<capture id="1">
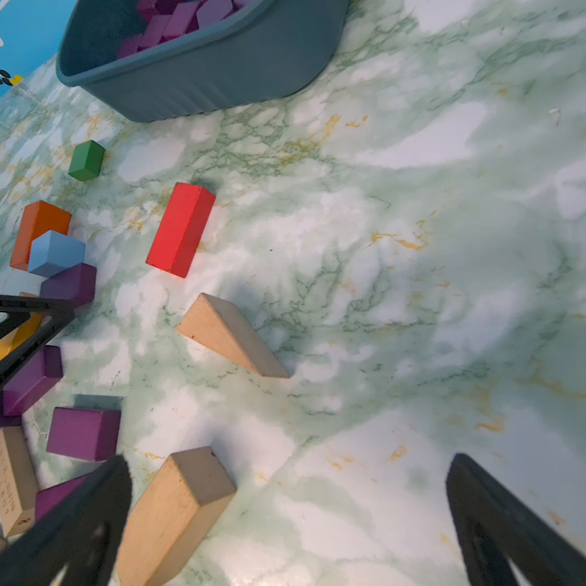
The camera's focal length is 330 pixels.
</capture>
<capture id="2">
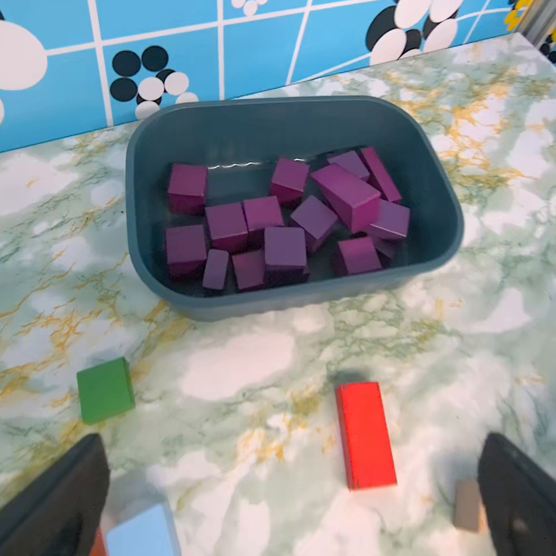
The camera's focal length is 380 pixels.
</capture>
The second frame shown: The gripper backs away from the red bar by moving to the left.
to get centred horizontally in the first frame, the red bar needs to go right.
